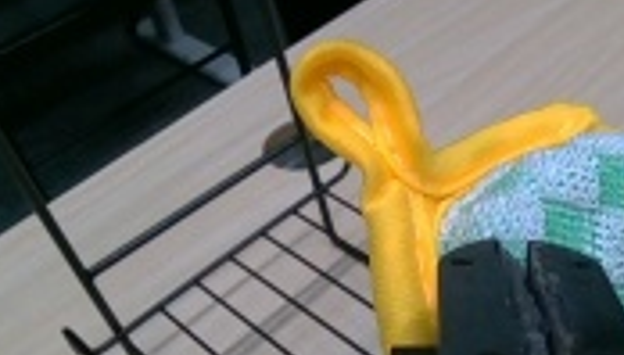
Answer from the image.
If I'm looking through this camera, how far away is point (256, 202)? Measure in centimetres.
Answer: 41.4 centimetres
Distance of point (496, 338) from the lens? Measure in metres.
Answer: 0.082 metres
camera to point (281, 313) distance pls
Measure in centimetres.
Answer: 34.8 centimetres
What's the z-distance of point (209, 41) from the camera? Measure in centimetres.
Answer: 187.1 centimetres
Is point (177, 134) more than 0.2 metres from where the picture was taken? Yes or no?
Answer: yes
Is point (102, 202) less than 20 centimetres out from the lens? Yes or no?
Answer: no
